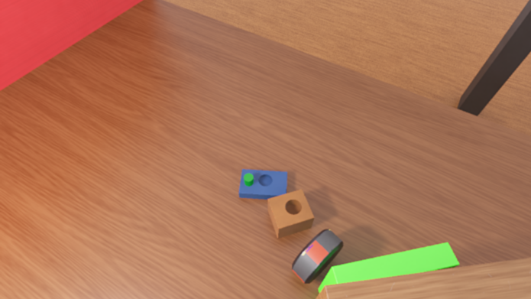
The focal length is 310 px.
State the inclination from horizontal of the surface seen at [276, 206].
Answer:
About 0°
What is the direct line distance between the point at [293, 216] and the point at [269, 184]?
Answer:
About 0.096 m
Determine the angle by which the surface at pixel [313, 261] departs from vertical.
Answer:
About 59°
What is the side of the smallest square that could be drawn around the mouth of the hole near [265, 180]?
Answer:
About 0.026 m
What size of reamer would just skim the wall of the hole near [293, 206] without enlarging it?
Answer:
About 0.028 m
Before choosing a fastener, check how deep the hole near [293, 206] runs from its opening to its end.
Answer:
About 0.019 m
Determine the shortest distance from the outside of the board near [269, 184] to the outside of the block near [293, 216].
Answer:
About 0.008 m
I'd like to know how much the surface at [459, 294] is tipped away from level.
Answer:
About 0°
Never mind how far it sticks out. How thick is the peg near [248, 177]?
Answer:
About 0.017 m
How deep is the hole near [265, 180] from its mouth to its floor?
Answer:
About 0.008 m
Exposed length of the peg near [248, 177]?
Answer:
About 0.018 m
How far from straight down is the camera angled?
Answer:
About 36°
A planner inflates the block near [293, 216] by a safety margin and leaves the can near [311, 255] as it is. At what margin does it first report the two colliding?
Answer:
About 0.028 m
